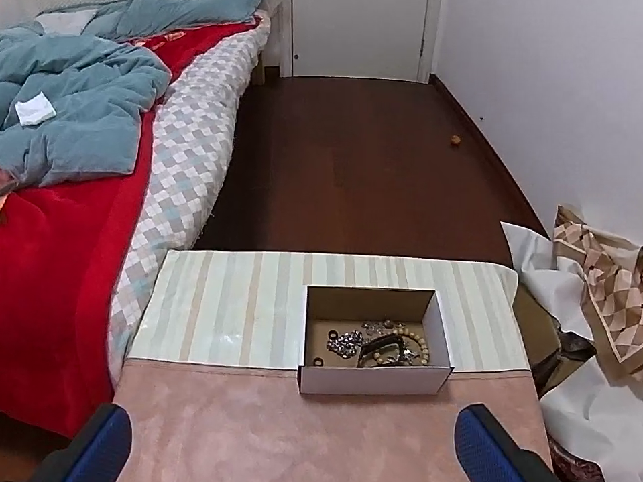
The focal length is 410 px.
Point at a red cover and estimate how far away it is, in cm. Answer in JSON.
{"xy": [10, 334], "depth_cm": 53.2}
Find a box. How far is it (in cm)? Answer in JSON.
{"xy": [341, 310], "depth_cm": 56.1}
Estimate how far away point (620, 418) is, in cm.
68.8
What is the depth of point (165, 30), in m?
1.562
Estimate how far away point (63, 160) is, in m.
0.714
